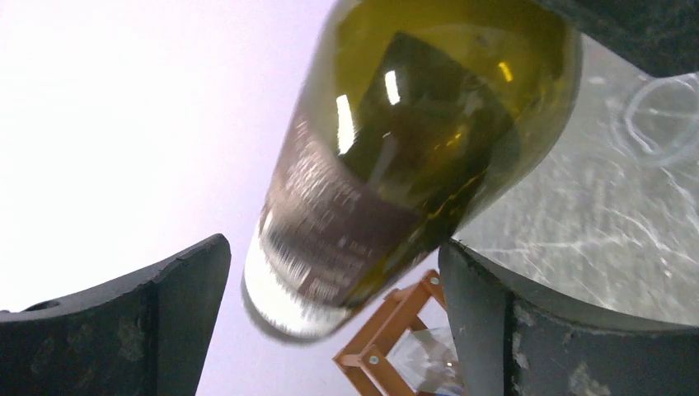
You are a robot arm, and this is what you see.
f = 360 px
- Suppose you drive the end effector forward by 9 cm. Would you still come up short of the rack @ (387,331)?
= no
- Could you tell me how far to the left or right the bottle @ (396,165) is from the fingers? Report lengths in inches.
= right: 0.8
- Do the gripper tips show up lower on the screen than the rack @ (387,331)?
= no
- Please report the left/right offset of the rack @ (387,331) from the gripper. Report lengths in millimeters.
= right: 44
